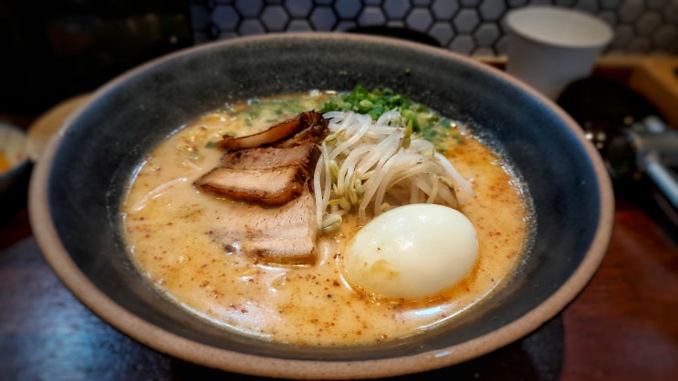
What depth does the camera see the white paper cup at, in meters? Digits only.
0.425
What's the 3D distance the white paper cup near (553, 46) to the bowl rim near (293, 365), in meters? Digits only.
0.312
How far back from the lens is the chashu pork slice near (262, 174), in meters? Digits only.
0.308
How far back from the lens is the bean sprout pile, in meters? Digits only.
0.298
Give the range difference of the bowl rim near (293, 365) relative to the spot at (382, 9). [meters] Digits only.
-0.289
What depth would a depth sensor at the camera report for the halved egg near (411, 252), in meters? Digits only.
0.256
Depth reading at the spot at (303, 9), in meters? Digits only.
0.488
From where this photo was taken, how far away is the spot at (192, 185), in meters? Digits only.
0.318
